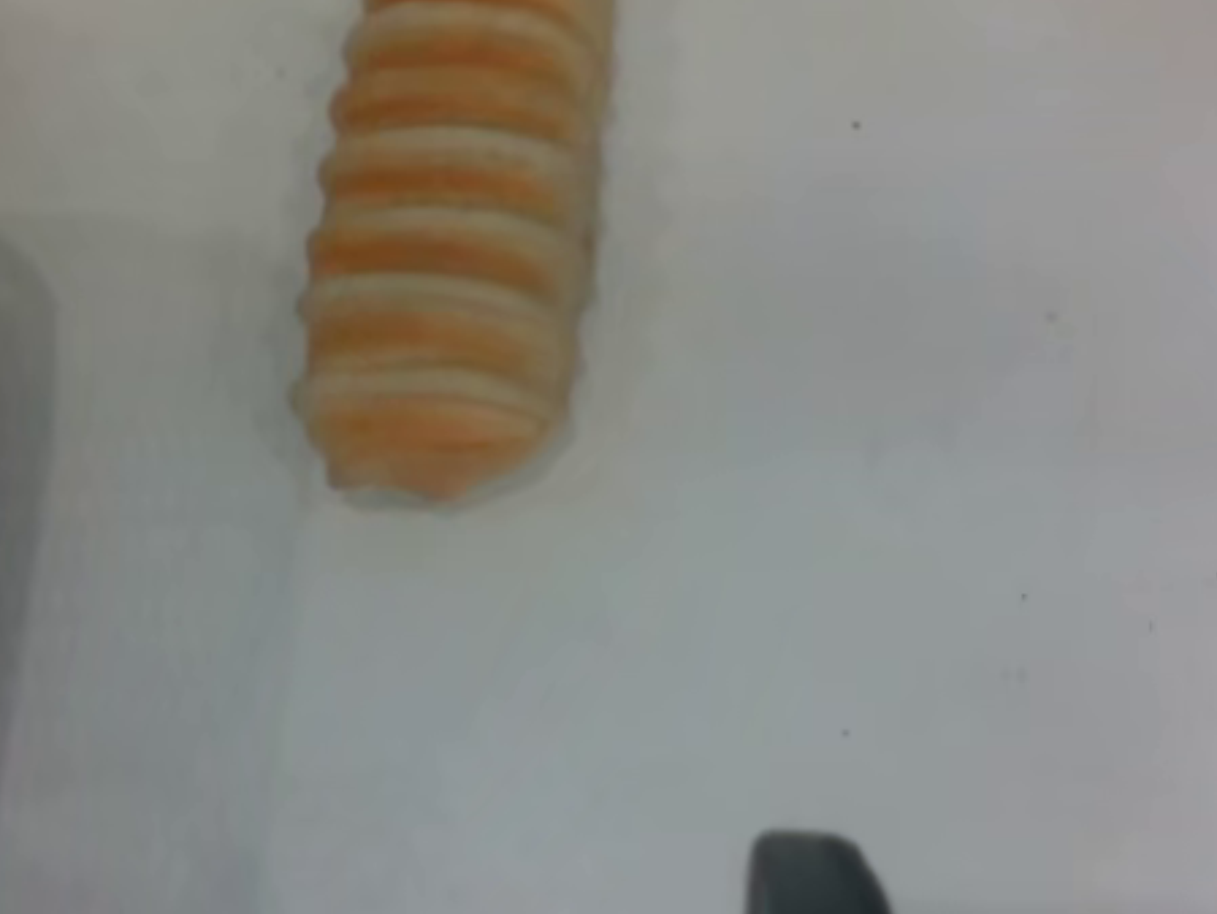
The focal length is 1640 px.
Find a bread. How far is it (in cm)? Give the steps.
Position in the image: (451, 245)
Endpoints: (320, 176), (594, 208)
Size in the image = √((594 - 320)² + (208 - 176)²) = 276 px
True size ≈ 6.4 cm
Distance from the camera = focal length × true size / size in the image = 1640 × 6.4 / 276 = 38.0 cm
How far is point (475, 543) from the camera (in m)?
0.385
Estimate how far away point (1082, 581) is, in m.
0.366
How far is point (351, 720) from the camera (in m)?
0.377
